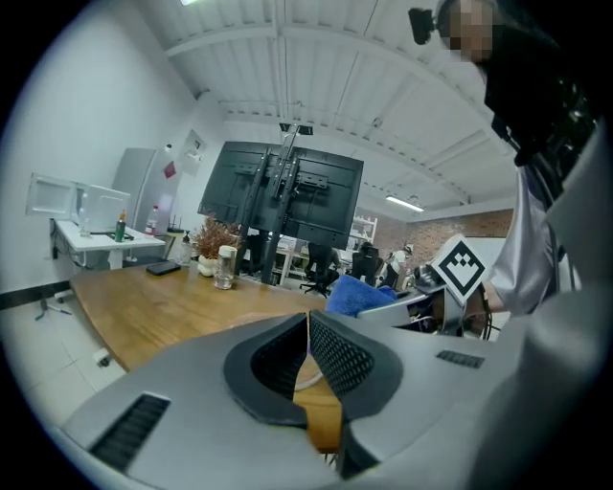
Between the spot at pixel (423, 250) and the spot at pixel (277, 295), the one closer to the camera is the spot at pixel (277, 295).
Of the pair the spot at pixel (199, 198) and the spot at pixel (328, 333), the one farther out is the spot at pixel (199, 198).
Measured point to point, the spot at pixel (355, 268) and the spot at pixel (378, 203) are 2.62 meters apart.
